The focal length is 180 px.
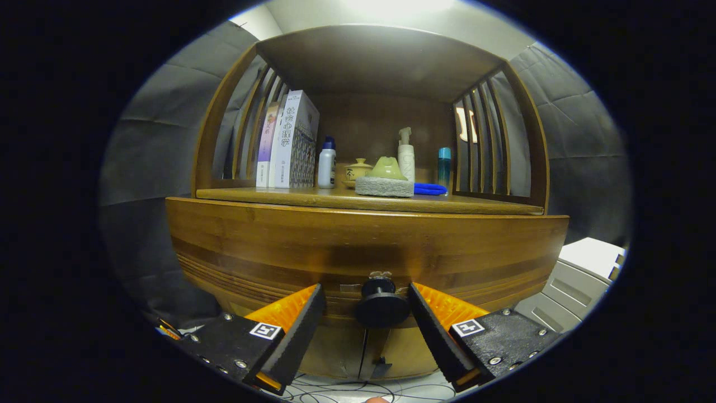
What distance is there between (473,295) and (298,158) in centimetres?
40.1

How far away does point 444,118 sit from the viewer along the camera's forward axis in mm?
497

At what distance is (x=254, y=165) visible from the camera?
0.337 metres

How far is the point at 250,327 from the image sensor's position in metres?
0.060

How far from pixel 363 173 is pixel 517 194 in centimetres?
33.3

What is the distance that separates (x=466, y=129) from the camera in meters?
0.417

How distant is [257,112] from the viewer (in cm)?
29.7

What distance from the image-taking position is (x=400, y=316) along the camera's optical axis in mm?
115

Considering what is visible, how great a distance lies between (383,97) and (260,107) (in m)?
0.381

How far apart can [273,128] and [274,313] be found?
1.291 ft

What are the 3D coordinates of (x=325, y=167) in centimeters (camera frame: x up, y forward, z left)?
(10.5, 38.6, 8.1)

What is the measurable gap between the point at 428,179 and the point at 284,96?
0.476 metres

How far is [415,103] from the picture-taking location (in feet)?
1.608

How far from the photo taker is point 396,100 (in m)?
0.488

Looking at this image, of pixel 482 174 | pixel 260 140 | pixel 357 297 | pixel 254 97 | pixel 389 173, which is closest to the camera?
pixel 357 297

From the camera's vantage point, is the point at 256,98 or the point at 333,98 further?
the point at 333,98

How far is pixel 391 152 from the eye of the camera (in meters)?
0.511

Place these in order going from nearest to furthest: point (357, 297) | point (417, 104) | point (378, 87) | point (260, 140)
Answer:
point (357, 297) → point (260, 140) → point (378, 87) → point (417, 104)

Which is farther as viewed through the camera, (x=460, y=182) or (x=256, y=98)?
(x=460, y=182)

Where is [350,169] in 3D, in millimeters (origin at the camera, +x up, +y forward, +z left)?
(99, 400, 28)

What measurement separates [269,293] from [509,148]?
0.473 m

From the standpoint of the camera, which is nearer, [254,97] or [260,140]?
[254,97]

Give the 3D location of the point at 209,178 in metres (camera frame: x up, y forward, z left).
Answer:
(0.054, 0.205, 0.238)
